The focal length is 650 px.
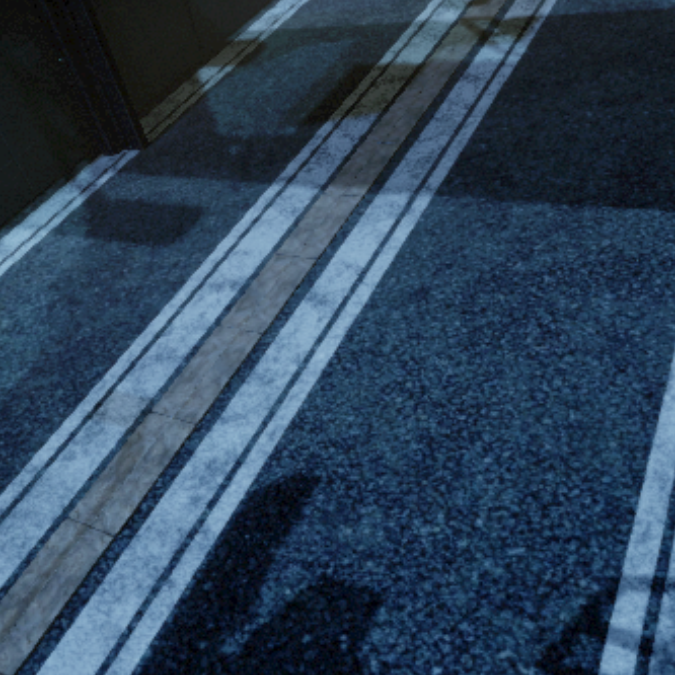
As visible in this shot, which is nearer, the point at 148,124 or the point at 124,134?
the point at 124,134

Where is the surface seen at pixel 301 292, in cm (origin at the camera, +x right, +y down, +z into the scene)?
(-40, -44, 708)

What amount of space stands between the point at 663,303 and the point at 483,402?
1908 millimetres

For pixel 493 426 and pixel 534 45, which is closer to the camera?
pixel 493 426

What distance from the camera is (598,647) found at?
3.83 metres

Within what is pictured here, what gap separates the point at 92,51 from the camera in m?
9.61

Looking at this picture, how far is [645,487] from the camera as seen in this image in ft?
15.1

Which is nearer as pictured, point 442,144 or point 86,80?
point 442,144

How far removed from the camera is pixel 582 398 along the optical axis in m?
5.30

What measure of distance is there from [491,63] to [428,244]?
14.4 ft

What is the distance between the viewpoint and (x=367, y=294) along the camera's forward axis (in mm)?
6797

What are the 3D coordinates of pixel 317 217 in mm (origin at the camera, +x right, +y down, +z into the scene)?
(-256, -1383, 8024)

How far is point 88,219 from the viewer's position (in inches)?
361

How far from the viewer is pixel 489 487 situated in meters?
4.82

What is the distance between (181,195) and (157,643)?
6.39 meters

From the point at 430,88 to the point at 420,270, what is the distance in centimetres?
421

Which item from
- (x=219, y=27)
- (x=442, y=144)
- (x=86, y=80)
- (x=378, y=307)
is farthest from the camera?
(x=219, y=27)

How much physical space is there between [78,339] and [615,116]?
690 cm

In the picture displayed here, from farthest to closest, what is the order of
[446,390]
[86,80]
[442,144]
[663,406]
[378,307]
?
[86,80], [442,144], [378,307], [446,390], [663,406]

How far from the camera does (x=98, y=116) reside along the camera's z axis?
10.2 m

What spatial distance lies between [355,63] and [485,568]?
30.1ft

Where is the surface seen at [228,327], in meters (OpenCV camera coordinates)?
(-1.15, -0.08, 6.82)

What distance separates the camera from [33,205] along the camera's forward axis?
9.84m
